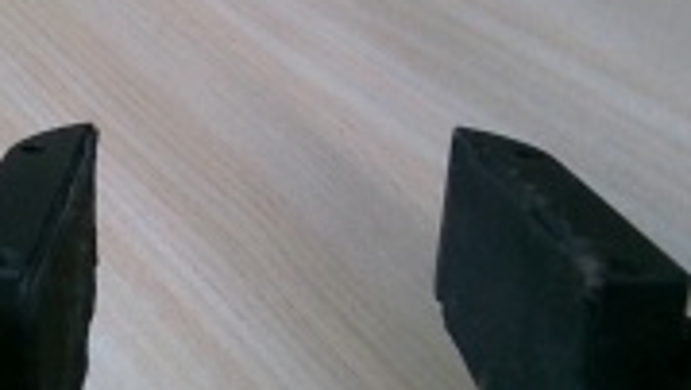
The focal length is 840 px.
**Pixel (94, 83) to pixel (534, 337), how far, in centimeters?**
13.7 cm

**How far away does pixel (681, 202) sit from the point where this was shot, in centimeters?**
16.7 cm

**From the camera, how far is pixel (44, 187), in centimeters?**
8.2 cm

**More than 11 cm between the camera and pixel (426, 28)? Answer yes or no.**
yes

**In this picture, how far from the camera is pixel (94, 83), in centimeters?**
19.1 cm

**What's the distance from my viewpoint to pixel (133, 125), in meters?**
0.186 m

